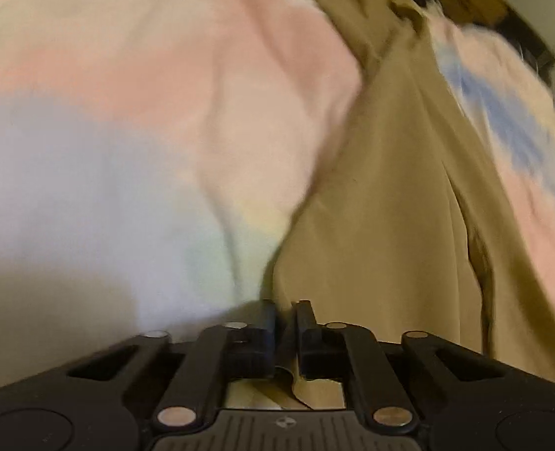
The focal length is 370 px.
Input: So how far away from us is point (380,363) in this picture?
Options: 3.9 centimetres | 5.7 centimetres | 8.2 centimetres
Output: 8.2 centimetres
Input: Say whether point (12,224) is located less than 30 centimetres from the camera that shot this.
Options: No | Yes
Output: Yes
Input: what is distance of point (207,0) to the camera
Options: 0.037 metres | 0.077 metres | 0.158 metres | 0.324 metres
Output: 0.324 metres
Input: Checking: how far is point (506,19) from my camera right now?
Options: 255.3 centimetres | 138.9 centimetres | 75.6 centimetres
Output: 138.9 centimetres
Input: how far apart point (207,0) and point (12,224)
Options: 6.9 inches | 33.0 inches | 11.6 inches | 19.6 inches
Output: 11.6 inches
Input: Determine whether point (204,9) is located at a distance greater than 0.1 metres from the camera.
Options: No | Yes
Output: Yes
